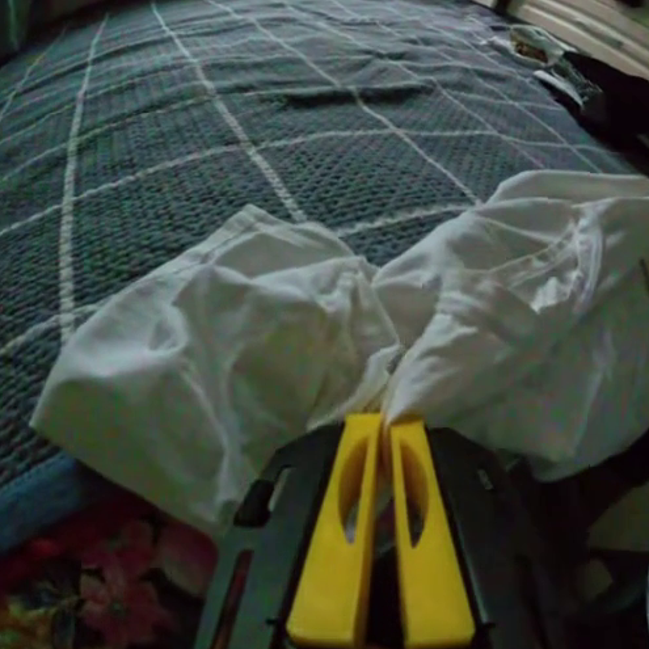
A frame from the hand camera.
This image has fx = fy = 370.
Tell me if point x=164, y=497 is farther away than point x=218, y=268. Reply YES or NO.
NO

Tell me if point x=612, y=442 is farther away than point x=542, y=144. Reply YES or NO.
NO

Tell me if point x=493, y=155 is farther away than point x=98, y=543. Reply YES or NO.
YES

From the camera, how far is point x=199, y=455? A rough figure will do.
Around 8 inches.

